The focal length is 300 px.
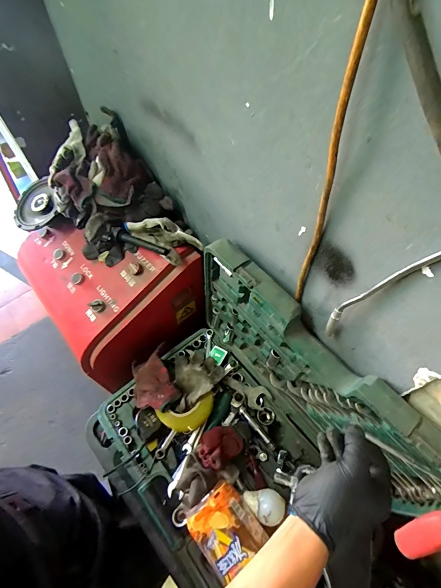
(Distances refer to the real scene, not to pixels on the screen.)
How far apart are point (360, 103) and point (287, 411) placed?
2.126ft

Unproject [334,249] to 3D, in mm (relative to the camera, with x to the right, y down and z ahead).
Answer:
(143, -56, 379)

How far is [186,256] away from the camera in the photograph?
2.420ft

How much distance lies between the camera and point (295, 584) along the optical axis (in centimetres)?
33.4

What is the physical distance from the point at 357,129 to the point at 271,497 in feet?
2.117

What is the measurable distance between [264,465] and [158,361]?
33.3 centimetres

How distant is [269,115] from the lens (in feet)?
1.131

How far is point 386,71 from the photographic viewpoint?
22.7 cm

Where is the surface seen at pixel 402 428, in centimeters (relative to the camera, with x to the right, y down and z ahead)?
(23.3, 17.2, 39.2)

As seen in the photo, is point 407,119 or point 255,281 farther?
point 255,281

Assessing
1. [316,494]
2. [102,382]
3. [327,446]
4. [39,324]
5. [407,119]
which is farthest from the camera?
[39,324]

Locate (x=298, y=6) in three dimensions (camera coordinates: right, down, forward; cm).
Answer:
(6.5, -24.2, 25.3)

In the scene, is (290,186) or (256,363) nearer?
(290,186)

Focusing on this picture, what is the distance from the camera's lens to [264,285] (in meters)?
0.494

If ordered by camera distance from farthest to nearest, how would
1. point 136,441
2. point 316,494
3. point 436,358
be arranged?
1. point 136,441
2. point 316,494
3. point 436,358

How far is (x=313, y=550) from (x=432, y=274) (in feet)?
1.076

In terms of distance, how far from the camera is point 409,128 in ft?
0.787

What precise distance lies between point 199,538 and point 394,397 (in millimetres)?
439

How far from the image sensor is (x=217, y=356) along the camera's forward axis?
2.622 ft

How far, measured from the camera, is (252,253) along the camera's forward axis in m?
0.561

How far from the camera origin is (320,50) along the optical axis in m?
0.257

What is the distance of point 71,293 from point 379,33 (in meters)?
0.782

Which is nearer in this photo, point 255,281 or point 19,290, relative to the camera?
point 255,281
